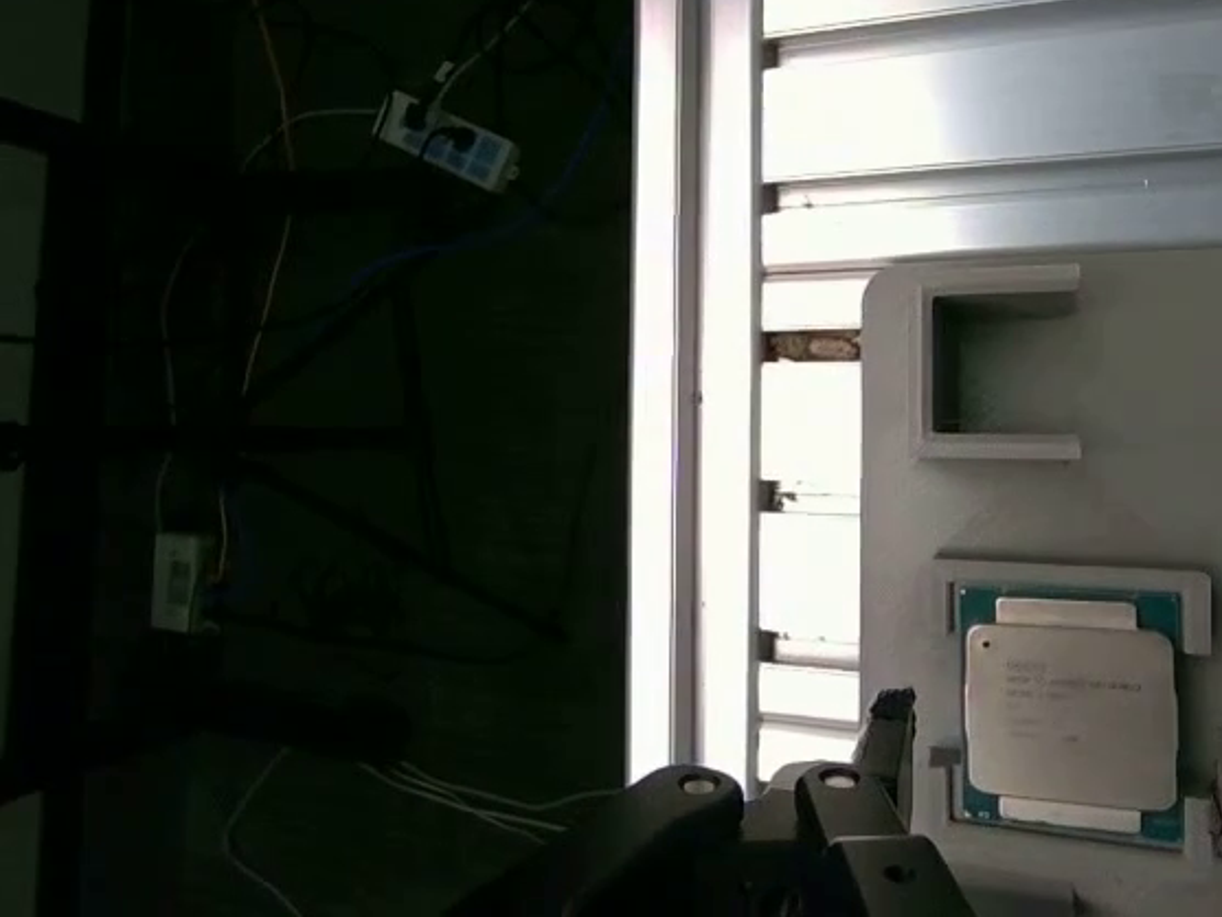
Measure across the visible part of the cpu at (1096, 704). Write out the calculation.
Real span ~ 4.4 cm
Edge pixels: (962, 696), (1179, 710)
Apparent span = sqrt((1179 - 962)**2 + (710 - 696)**2) = 217 px
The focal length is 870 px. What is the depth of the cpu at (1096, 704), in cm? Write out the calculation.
Distance = focal length * real span / apparent span = 870 * 4.4 / 217 = 17.6 cm
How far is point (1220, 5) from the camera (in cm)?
18.4
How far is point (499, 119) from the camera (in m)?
1.128
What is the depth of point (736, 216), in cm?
21.3
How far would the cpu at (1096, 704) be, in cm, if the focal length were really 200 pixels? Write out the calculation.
Distance = focal length * real span / apparent span = 200 * 4.4 / 217 = 4.1 cm
